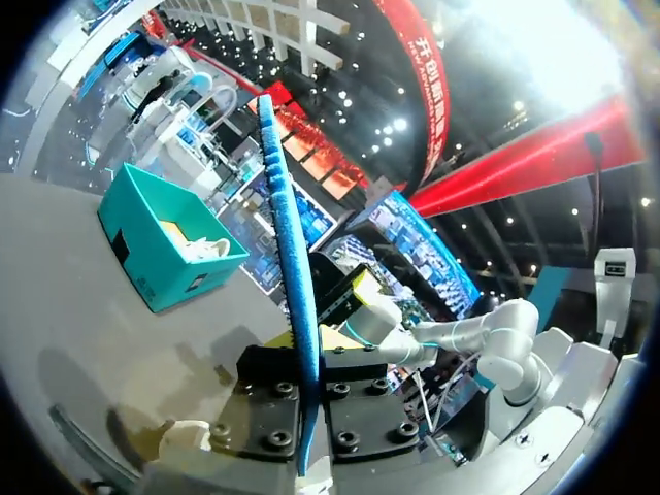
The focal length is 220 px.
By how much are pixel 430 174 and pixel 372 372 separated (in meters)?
5.84

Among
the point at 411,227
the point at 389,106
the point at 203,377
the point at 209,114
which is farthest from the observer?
the point at 209,114

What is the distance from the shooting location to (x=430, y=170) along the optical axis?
15.265ft

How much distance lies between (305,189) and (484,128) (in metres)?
5.01

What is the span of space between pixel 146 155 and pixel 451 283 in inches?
245.36

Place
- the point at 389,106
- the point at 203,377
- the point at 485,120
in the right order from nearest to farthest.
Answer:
the point at 203,377, the point at 485,120, the point at 389,106

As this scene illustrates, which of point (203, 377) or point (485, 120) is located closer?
point (203, 377)

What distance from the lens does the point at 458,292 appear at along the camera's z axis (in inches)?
103.56

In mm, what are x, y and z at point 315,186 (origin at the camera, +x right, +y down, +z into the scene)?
(-241, -1792, 6270)

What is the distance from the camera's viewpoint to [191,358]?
1.019 ft

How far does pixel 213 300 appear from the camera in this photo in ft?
1.80

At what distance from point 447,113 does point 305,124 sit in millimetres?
4276

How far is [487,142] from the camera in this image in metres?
3.12

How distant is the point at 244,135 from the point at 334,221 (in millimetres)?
3830

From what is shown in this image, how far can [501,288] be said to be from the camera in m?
4.96

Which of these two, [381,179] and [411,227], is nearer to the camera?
[411,227]

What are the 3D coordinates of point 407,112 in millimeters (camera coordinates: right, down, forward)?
(1850, -2929, 3859)

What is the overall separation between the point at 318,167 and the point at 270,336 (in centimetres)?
615.9

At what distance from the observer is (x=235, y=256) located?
554 millimetres

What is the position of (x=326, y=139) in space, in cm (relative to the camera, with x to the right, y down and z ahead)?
(9.8, -332.6, 620.7)

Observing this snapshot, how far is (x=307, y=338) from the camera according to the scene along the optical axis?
6.4cm

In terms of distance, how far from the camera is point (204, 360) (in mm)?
337

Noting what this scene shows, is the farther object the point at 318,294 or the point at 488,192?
the point at 488,192
